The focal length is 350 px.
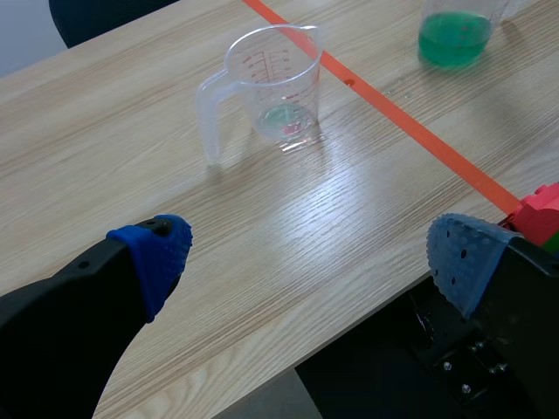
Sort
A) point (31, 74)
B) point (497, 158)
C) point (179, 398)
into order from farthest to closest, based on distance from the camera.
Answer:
point (31, 74) > point (497, 158) > point (179, 398)

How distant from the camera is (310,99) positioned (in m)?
0.333

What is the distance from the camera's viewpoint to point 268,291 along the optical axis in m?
0.288

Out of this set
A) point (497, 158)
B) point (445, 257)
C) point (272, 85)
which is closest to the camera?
point (445, 257)

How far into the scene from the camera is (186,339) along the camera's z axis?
0.276 meters

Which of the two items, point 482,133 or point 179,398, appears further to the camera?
point 482,133

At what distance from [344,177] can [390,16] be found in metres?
0.289

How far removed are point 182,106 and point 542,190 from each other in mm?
388

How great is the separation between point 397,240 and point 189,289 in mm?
186

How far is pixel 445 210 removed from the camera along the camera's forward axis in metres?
0.303

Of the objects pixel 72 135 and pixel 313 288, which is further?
pixel 72 135

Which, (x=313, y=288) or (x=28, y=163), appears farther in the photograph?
(x=28, y=163)

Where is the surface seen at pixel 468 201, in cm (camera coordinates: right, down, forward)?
(16.6, -1.4, 30.4)

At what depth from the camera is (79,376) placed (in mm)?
71

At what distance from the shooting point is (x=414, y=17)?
1.513 feet

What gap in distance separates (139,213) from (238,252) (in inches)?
4.70

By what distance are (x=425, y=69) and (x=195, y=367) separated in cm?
39.9

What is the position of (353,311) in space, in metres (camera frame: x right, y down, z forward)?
(0.056, 0.074, 0.269)

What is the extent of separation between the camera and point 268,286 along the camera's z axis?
0.290 metres

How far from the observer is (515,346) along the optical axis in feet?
0.270

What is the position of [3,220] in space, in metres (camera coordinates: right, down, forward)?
(-0.305, 0.004, 0.373)

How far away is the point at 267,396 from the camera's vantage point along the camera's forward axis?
0.905 meters

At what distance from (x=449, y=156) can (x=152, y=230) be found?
0.316m
